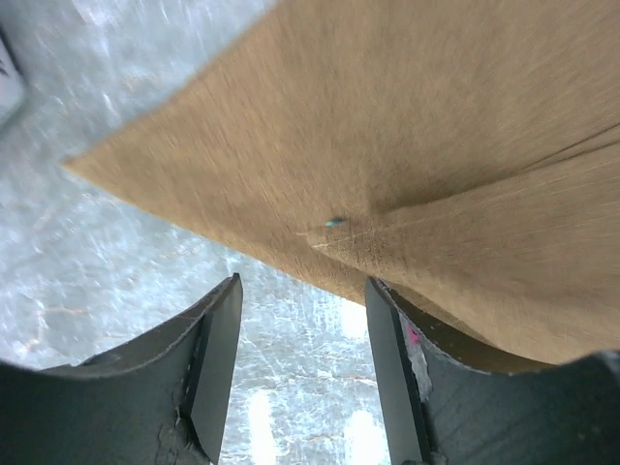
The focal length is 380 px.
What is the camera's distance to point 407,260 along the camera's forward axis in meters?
0.203

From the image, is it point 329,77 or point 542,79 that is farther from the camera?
point 329,77

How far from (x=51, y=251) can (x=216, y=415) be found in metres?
0.352

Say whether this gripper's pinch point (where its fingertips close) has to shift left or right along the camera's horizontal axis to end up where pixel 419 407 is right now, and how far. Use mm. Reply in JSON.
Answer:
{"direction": "right", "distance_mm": 26}

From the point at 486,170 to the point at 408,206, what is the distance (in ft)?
0.144

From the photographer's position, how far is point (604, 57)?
16.5 cm

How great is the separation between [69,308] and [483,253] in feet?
1.271

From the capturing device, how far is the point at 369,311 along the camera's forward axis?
0.143 m

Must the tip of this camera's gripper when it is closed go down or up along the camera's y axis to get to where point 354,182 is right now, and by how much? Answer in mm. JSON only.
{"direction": "up", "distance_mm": 51}

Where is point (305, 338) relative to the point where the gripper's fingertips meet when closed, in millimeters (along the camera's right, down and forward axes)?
(0, 53, 118)

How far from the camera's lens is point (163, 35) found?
0.260m

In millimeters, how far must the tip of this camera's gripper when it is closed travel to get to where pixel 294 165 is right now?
110

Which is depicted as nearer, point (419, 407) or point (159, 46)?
point (419, 407)

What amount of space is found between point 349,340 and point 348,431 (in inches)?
2.86

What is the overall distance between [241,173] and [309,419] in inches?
7.37

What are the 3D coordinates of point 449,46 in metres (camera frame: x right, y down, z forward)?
(0.071, -0.094, 0.189)

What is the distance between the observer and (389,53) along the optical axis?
0.659 feet

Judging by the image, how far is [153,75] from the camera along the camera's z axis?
0.889ft

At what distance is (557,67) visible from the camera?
17.2 cm

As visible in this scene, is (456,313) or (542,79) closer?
(542,79)

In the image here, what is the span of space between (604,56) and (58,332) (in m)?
0.496

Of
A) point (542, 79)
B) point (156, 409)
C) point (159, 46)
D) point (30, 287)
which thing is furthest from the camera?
point (30, 287)

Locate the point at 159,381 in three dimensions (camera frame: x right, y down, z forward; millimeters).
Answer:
(-26, 26, 67)

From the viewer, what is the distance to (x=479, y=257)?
201mm

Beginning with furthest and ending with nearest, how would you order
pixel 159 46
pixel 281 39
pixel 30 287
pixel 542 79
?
pixel 30 287 > pixel 159 46 > pixel 281 39 > pixel 542 79

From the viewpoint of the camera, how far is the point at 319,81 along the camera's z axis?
0.220 meters

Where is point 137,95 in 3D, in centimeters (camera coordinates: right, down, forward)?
(-12.8, -10.4, 28.2)
